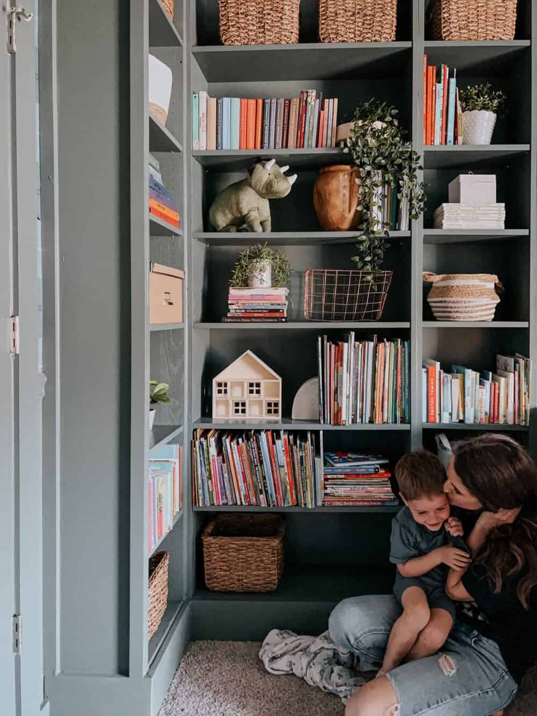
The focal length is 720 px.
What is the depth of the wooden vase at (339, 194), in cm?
260.2
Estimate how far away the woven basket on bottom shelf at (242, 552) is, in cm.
261.3
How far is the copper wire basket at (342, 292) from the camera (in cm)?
272.5
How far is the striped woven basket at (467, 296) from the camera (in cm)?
257.0
